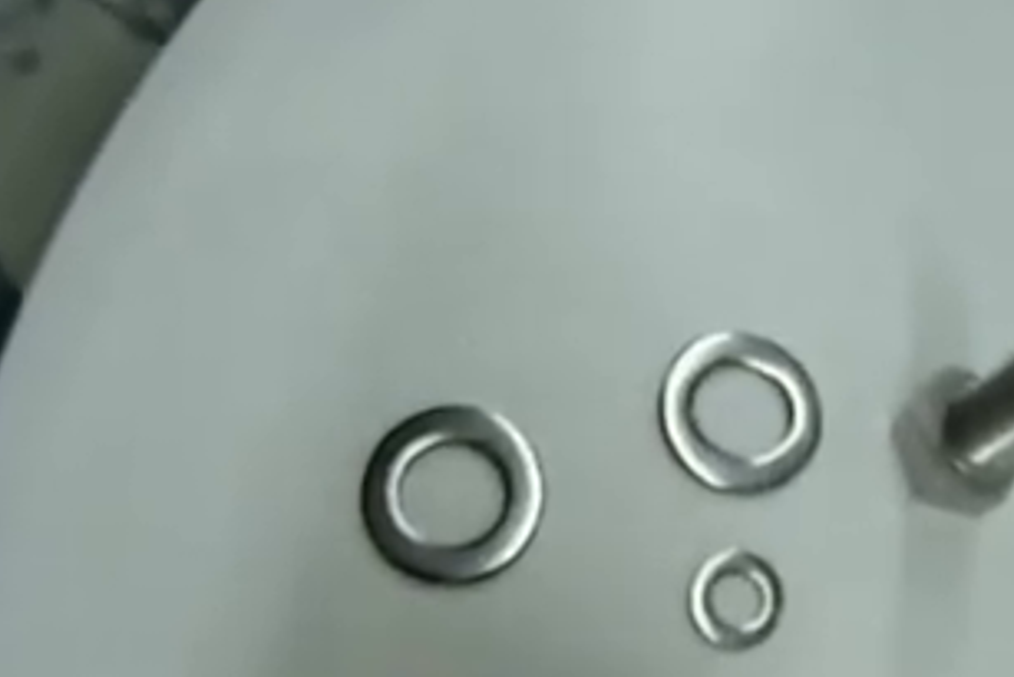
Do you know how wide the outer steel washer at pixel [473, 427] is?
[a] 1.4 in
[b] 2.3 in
[a] 1.4 in
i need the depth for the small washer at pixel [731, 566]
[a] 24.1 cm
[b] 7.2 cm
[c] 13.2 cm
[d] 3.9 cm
[c] 13.2 cm
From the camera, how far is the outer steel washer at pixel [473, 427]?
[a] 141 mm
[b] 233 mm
[a] 141 mm
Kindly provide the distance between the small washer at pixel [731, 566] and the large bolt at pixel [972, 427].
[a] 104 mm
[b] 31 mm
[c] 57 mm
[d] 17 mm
[c] 57 mm
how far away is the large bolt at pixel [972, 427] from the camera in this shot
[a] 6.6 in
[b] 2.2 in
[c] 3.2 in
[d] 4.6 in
[d] 4.6 in
